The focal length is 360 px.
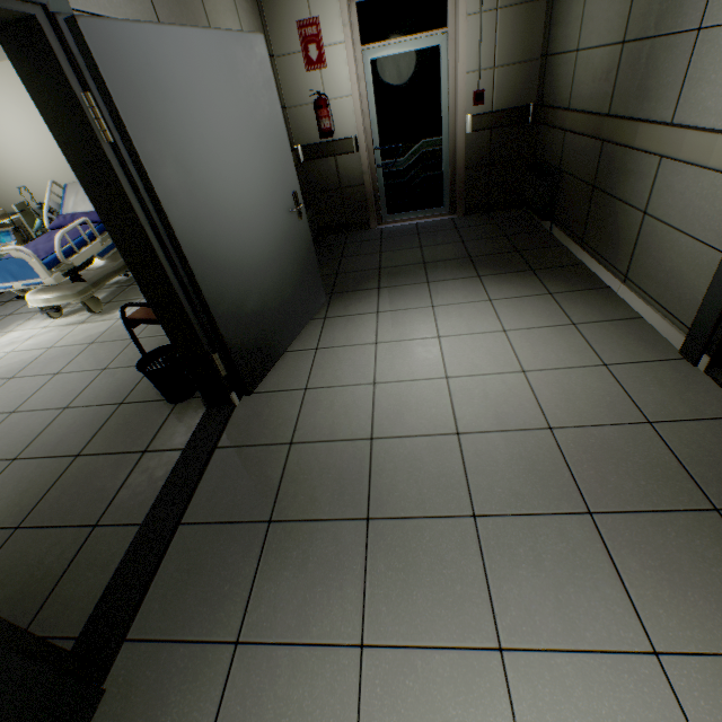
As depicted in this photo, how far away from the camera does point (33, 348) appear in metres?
3.90

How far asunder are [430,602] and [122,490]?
6.03 ft

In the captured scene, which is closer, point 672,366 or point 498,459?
point 498,459

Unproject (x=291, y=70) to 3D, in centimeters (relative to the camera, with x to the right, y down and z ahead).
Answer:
(-82, -344, 428)

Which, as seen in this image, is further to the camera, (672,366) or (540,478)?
(672,366)

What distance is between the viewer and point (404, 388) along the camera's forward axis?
8.05 ft

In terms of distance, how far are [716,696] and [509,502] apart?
802 millimetres

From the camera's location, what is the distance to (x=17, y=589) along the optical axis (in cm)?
175

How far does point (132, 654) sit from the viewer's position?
145 cm

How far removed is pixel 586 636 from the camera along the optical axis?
128 cm

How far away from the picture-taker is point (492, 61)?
13.5ft

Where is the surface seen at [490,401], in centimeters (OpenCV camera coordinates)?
(80, 25, 224)

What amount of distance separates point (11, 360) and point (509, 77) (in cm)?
629

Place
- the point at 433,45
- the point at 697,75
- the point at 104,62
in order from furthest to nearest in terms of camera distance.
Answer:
the point at 433,45, the point at 697,75, the point at 104,62

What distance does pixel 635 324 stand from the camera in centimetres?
261

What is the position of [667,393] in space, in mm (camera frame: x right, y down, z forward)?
(1757, 184, 2070)

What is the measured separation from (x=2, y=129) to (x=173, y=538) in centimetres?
632

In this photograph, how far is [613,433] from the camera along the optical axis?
1915 mm

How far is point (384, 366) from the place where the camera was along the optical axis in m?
2.68

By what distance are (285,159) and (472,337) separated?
200cm

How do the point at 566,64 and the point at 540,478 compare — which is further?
the point at 566,64

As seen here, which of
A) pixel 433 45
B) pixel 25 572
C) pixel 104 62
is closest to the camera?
pixel 104 62

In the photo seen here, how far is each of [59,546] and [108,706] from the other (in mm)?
920
